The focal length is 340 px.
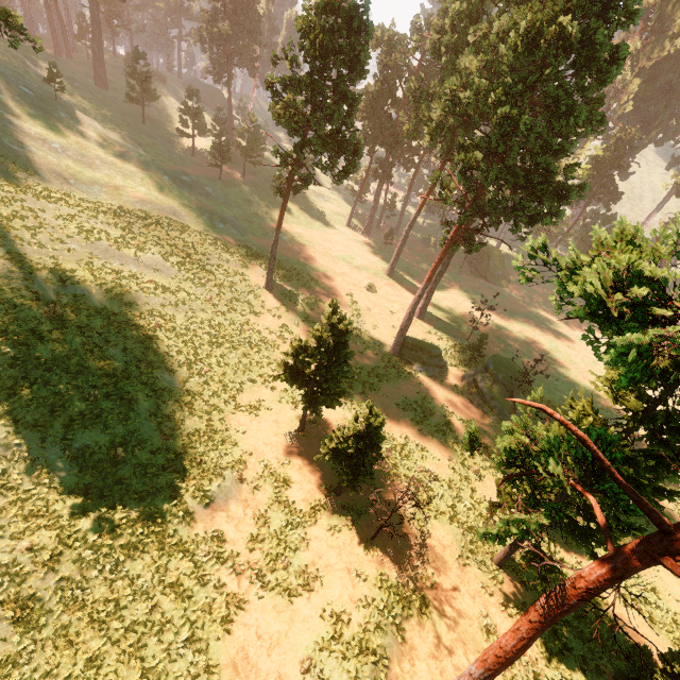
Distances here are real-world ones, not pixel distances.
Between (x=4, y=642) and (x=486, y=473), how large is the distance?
24.1m

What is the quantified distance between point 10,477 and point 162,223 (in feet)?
84.5

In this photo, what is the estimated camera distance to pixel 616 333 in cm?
591

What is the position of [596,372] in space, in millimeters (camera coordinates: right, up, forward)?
(31485, -3976, 41719)

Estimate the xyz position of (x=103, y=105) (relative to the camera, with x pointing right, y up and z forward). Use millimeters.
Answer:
(-32897, 32601, 47312)

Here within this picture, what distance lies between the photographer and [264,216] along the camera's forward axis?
46781mm

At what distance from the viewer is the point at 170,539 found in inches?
543

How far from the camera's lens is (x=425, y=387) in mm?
30141

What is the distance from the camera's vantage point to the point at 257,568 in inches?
554

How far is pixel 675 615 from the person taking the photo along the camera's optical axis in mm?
18562

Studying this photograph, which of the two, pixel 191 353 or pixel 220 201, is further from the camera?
pixel 220 201

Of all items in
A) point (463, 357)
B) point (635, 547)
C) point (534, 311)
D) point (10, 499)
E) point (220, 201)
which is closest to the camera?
point (635, 547)

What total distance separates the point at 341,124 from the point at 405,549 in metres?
27.1

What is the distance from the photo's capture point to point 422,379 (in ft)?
101

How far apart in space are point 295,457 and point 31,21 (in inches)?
3323

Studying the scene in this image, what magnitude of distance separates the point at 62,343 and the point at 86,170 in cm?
2418

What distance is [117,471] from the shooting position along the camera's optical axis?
1535cm

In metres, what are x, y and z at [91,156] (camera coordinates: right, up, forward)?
(-25.15, 18.58, 34.47)

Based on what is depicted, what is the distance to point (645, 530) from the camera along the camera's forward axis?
43.8 feet

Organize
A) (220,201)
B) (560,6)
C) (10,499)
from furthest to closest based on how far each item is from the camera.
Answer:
(220,201)
(560,6)
(10,499)

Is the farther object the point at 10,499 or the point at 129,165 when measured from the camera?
the point at 129,165

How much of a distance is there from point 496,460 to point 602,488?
2366 millimetres

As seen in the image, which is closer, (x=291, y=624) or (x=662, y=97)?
(x=291, y=624)
